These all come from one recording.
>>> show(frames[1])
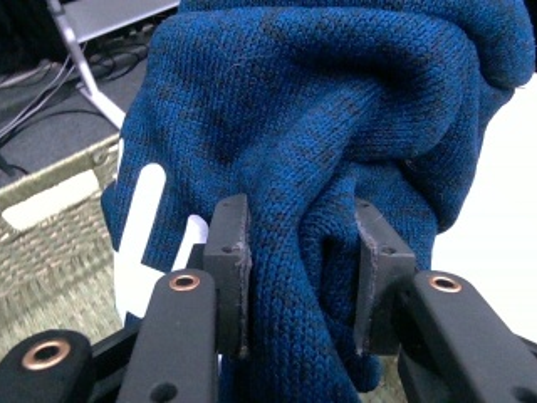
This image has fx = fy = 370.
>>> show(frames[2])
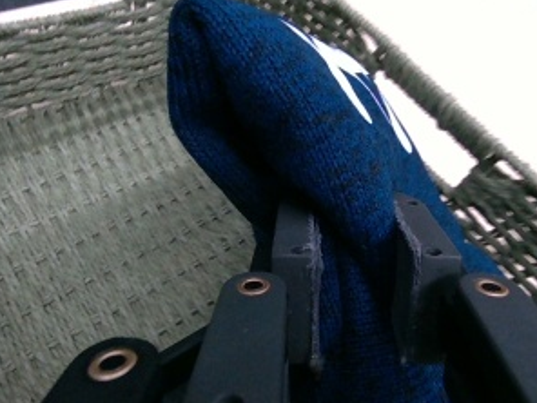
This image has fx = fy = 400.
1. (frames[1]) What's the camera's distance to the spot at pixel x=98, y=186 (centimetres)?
~34.6 cm
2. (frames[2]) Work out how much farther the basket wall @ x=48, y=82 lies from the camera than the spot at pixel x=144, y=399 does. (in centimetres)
~23.7 cm
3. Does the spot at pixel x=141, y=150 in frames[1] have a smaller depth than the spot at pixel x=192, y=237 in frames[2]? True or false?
True
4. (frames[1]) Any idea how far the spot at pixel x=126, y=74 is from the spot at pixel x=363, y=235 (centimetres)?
~196.7 cm
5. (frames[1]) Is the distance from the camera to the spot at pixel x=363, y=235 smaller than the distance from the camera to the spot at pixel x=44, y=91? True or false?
True
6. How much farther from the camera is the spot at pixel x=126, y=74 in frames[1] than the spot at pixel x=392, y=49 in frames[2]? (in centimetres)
158.7 cm
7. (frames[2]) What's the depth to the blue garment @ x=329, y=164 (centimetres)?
~8.9 cm
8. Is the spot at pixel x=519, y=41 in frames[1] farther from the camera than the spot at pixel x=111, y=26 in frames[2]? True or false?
False
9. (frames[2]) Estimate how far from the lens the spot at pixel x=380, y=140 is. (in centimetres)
~10.5 cm
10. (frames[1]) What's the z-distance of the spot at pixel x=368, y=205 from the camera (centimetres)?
~9.6 cm
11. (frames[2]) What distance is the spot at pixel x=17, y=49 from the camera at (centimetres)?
~26.5 cm
